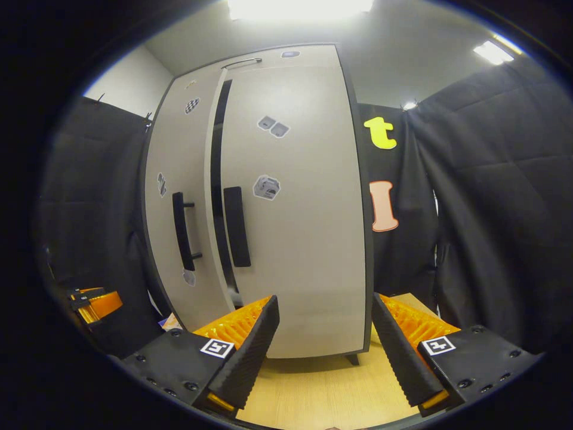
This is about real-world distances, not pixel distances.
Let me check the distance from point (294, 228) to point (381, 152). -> About 99.6 cm.
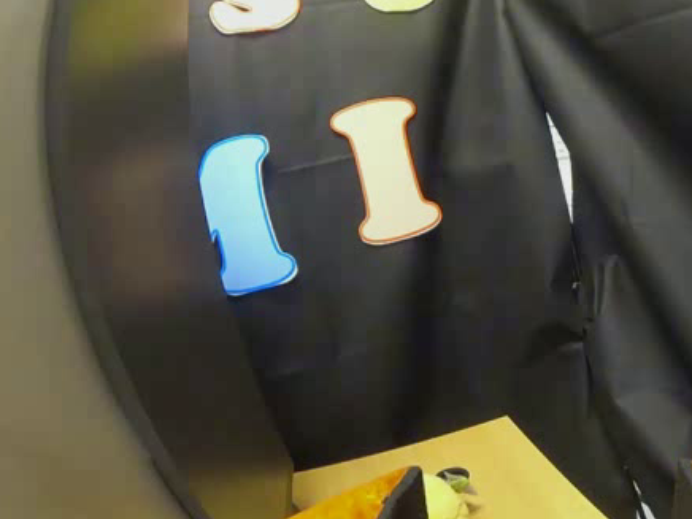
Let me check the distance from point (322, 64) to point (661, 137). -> About 67.5 cm.
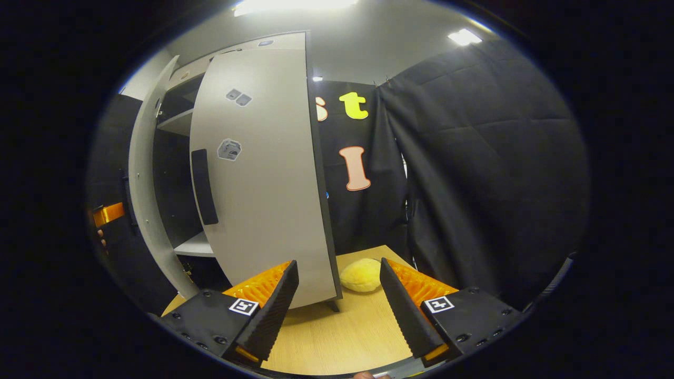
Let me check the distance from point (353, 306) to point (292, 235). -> About 40.8 cm.
